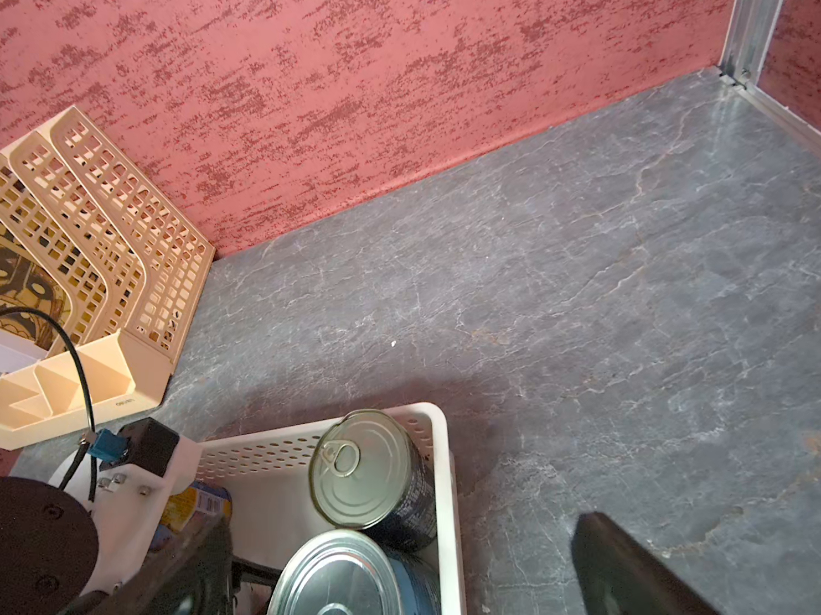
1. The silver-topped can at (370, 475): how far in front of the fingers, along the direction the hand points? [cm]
11.4
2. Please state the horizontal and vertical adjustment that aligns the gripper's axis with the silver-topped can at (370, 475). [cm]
left: 1.8; down: 10.3
